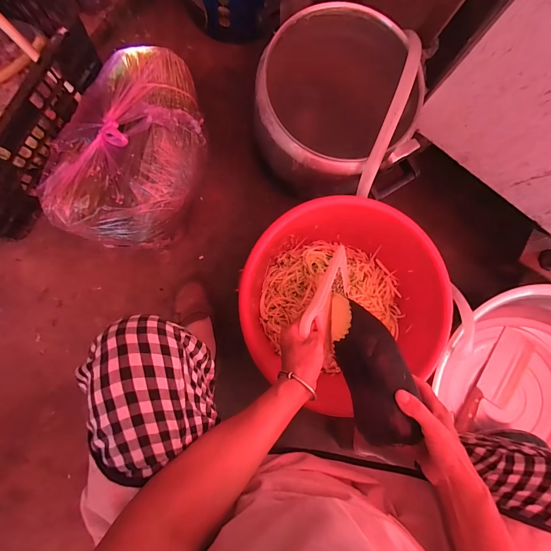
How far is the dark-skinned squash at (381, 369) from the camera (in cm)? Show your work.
Edges: (344, 296), (391, 446)
Actual size ≈ 22.8 cm
Apparent size = √((391 - 344)² + (446 - 296)²) = 157 px
Focal length ≈ 330 px
Depth = focal length × actual size / apparent size = 330 × 22.8 / 157 = 47.9 cm
